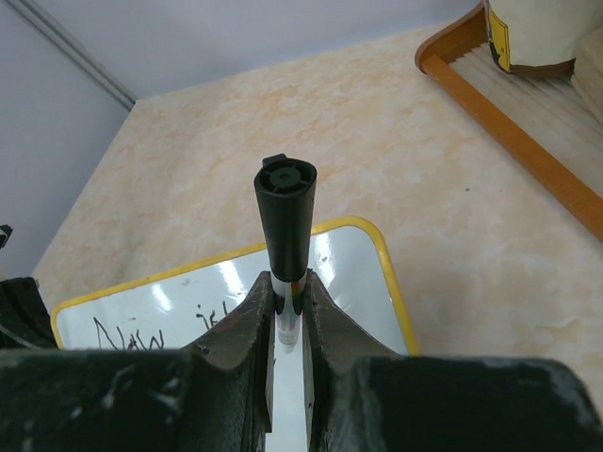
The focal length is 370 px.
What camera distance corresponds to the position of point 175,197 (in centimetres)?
58.4

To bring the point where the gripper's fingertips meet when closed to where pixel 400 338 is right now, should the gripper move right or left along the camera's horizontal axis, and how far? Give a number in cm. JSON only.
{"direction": "right", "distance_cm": 6.1}

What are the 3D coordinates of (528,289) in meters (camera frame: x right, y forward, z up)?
(0.179, 0.289, -0.048)

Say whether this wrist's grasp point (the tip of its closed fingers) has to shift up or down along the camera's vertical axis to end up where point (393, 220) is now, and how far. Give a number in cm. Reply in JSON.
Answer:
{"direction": "up", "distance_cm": 2.9}

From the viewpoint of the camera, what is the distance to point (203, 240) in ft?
1.65

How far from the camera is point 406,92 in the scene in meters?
0.46

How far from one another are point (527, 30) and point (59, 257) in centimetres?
76.2

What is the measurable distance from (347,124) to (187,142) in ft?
1.02

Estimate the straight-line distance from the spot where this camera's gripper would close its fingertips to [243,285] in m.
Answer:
0.10

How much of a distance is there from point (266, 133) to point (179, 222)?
18.6 cm

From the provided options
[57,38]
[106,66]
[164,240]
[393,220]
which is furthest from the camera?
[106,66]

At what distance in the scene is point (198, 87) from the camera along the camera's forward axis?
744mm

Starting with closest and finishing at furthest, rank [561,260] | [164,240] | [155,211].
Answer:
[561,260] → [164,240] → [155,211]

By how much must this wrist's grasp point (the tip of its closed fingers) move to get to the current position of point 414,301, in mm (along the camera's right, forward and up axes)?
(103, 177, -44)

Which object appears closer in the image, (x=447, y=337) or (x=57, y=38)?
(x=447, y=337)

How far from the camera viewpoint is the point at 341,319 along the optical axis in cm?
9.9

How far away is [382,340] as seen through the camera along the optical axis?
0.703 feet

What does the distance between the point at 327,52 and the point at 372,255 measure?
0.48m

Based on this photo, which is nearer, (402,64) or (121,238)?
(402,64)

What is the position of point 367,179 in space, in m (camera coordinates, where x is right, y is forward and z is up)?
(0.075, 0.419, 0.056)

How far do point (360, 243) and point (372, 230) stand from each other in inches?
0.41

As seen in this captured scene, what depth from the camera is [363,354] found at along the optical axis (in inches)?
2.99

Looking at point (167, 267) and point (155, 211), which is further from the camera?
point (155, 211)

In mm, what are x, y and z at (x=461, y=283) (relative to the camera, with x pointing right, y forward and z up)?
(137, 315, -47)

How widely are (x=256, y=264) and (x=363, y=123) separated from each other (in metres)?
0.30

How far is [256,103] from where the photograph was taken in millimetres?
610

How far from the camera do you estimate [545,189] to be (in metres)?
0.32
